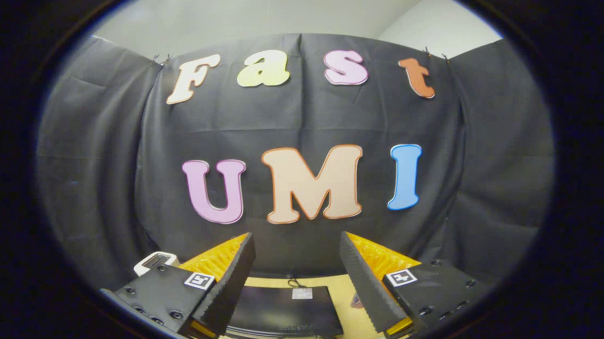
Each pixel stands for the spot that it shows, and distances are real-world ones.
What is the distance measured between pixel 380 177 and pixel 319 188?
0.817ft

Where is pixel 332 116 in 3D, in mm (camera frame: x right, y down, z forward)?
(118, -231, 645)

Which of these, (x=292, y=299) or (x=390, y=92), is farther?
(x=390, y=92)

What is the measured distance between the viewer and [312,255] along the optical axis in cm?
66.0

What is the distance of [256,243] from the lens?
65.8cm

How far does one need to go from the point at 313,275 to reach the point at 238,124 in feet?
2.691

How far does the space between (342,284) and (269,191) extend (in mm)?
555

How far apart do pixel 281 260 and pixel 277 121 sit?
661 millimetres

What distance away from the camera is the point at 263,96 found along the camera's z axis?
0.660m

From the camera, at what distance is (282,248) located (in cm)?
65.9

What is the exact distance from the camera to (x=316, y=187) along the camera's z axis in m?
0.635

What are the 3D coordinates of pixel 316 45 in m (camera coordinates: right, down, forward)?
(0.072, -0.707, 0.665)

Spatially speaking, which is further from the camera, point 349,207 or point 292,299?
point 349,207

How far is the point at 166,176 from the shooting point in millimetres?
656

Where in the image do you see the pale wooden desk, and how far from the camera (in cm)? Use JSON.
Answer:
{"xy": [342, 295], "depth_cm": 50.2}

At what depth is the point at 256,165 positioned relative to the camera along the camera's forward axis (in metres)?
0.644

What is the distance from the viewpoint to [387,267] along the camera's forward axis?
0.078 metres

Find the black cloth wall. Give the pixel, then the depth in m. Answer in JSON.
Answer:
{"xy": [297, 122], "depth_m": 0.645}
